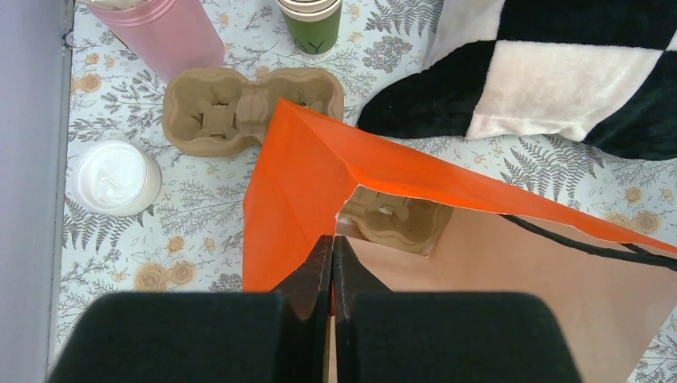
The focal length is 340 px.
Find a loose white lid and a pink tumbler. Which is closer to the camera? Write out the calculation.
Loose white lid: at (116, 177), depth ≈ 42.1 cm
Pink tumbler: at (164, 33), depth ≈ 37.7 cm
Comparison: 37.7 < 42.1
Answer: pink tumbler
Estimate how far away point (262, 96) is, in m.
0.409
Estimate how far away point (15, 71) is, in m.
0.452
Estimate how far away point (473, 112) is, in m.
0.408
